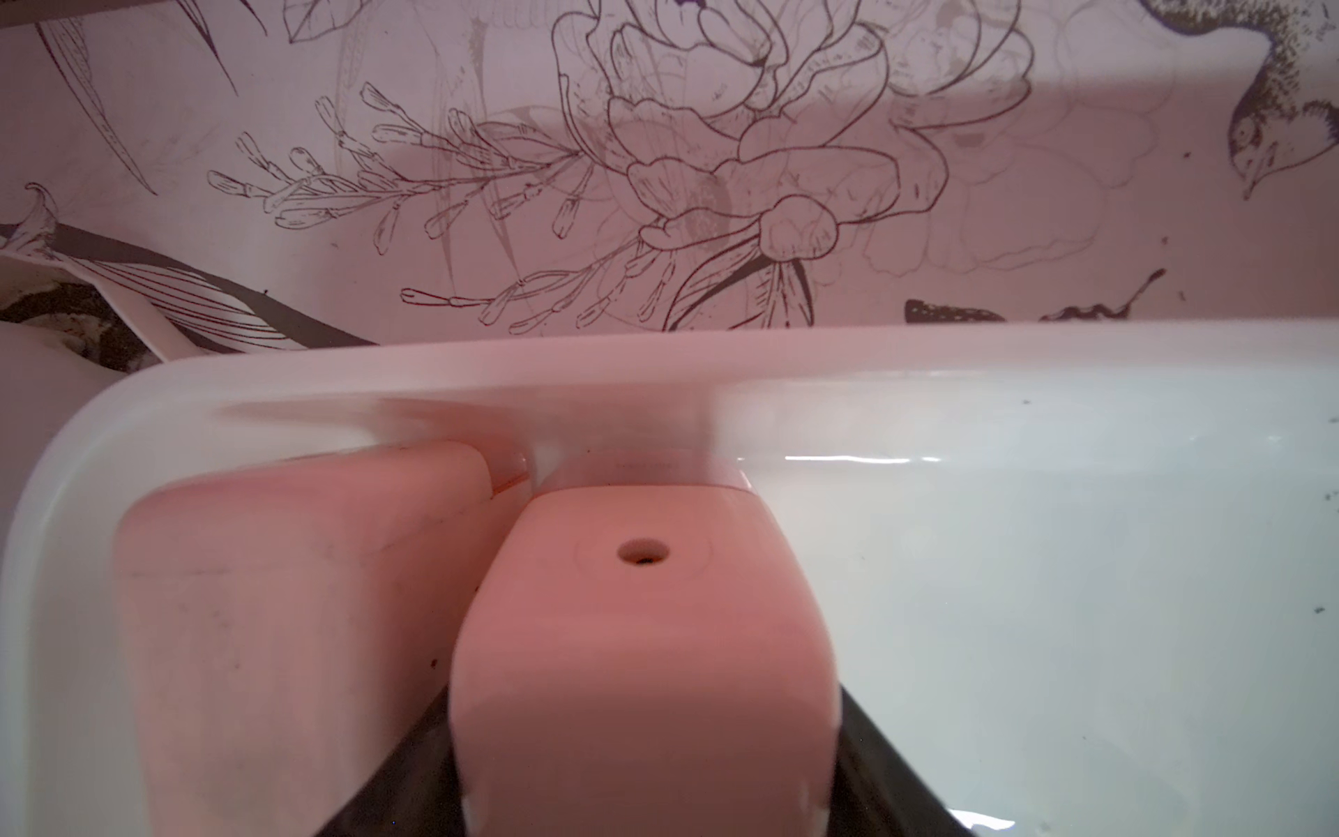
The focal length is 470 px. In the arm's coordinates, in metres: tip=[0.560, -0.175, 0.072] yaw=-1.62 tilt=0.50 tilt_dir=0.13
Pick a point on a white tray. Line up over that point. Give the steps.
White tray: pixel (1057, 515)
Spot straight below the gripper: (663, 588)
Error right in the image ≈ 0.106 m
Error up in the image ≈ 0.024 m
Image right, in the arm's axes = (cos(yaw), sin(yaw)) = (cos(-1.62), sin(-1.62)) = (-0.049, -0.999)
Image up, in the arm's axes = (-sin(yaw), cos(yaw)) = (0.999, -0.049)
Move = error right × image right + error up × image up = 0.106 × (-0.049, -0.999) + 0.024 × (0.999, -0.049) = (0.019, -0.107) m
New position = tip + move = (0.560, -0.175) + (0.019, -0.107) = (0.579, -0.282) m
Length of the move = √(0.019² + (-0.107)²) = 0.109 m
Lined up before the move (within 0.02 m)? 0.109 ≥ 0.02, so no
